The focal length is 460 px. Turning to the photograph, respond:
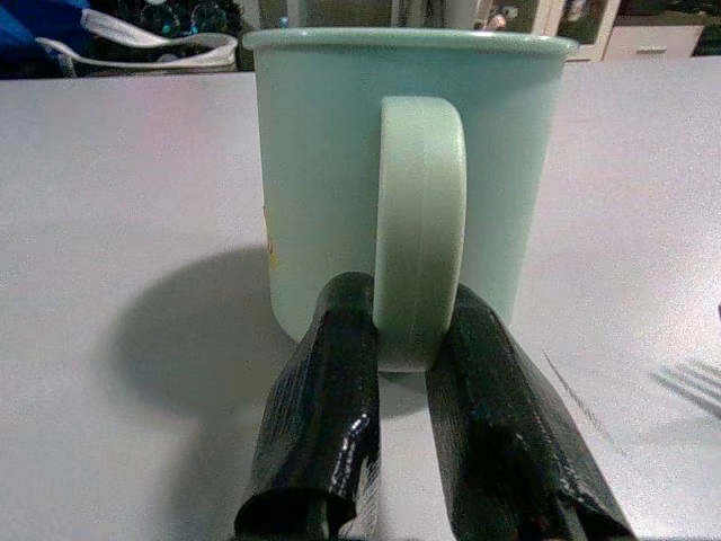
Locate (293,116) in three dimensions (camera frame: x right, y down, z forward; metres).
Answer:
(-0.016, -0.035, 0.106)

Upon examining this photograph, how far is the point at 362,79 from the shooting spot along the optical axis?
0.307ft

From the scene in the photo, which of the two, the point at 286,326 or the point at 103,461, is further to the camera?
the point at 286,326

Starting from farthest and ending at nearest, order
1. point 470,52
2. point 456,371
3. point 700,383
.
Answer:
point 700,383 > point 470,52 > point 456,371

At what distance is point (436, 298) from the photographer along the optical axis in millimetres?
70

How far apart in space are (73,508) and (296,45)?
0.108m

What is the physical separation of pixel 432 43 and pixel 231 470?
0.099m

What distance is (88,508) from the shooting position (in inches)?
3.64

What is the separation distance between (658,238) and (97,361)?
0.710 ft

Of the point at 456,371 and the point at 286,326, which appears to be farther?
the point at 286,326

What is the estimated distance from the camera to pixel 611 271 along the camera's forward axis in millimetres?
170

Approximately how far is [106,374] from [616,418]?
0.441 ft

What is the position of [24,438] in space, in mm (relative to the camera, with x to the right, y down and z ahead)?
(-78, 40, 105)

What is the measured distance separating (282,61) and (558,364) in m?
0.109

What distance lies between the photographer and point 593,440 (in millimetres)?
112

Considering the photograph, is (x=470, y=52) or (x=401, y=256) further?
(x=470, y=52)

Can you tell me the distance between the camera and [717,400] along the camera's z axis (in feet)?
0.399

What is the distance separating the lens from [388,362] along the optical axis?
0.244ft

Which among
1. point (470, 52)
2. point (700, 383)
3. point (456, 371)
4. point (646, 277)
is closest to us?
point (456, 371)

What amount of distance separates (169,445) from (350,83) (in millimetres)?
91

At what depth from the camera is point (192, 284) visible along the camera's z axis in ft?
0.505

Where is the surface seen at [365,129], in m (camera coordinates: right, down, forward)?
(0.001, -0.029, 0.096)

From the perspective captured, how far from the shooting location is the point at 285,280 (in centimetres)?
13.7
